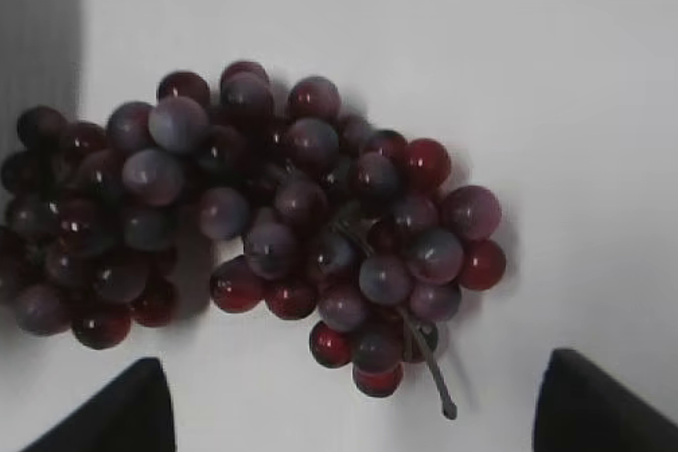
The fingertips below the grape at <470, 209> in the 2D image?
Yes.
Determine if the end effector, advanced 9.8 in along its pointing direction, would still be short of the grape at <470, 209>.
no
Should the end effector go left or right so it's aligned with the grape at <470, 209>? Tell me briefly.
Going by the photo, right.
